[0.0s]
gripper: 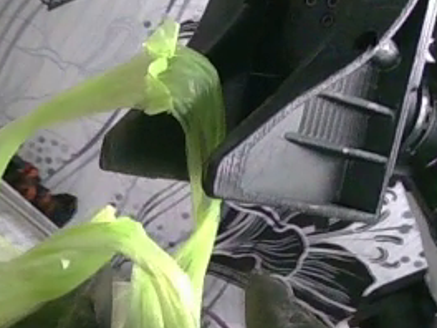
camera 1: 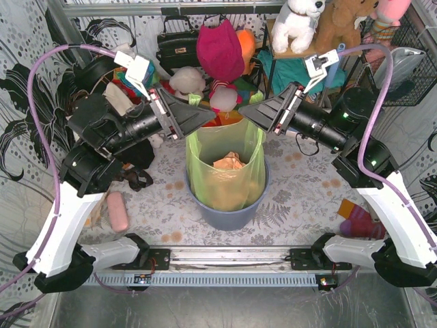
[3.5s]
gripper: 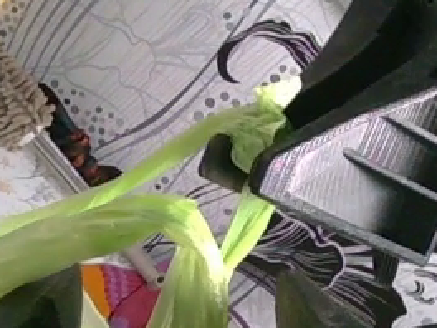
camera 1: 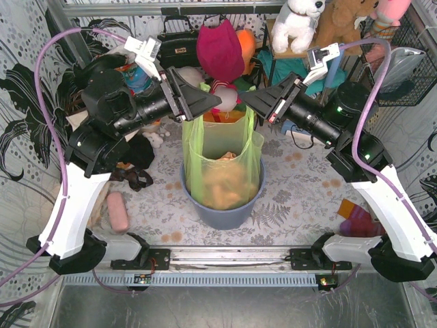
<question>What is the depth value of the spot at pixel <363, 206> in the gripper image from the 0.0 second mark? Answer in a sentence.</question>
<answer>The depth at the spot at pixel <363, 206> in the gripper image from the 0.0 second mark is 8.4 in.</answer>
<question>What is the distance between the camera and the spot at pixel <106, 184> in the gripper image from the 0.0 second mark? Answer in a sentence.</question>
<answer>The camera is separated from the spot at pixel <106, 184> in the gripper image from the 0.0 second mark by 37.7 in.</answer>
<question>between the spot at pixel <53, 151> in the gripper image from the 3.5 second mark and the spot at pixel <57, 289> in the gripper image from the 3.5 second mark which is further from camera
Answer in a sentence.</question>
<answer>As for the spot at pixel <53, 151> in the gripper image from the 3.5 second mark and the spot at pixel <57, 289> in the gripper image from the 3.5 second mark, the farther away is the spot at pixel <53, 151> in the gripper image from the 3.5 second mark.</answer>
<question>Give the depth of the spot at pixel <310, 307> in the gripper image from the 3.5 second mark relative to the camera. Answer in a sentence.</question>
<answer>The distance from the camera to the spot at pixel <310, 307> in the gripper image from the 3.5 second mark comes out to 4.4 in.</answer>
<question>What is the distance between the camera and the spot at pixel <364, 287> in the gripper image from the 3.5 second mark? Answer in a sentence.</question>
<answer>By my estimate, the spot at pixel <364, 287> in the gripper image from the 3.5 second mark is 35.0 in from the camera.</answer>
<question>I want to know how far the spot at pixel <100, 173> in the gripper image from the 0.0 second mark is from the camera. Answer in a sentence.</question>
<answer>The spot at pixel <100, 173> in the gripper image from the 0.0 second mark is at a depth of 37.6 in.</answer>
